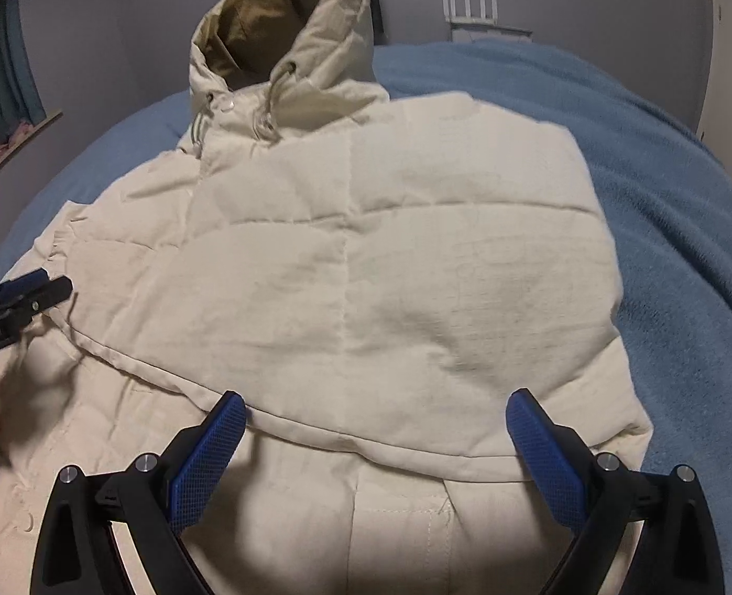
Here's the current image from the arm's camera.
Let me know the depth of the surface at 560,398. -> About 9.5 cm.
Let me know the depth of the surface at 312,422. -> About 10.6 cm.
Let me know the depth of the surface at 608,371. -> About 9.6 cm.
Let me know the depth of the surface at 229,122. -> About 27.4 cm.
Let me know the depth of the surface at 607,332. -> About 10.0 cm.
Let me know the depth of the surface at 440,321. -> About 11.3 cm.
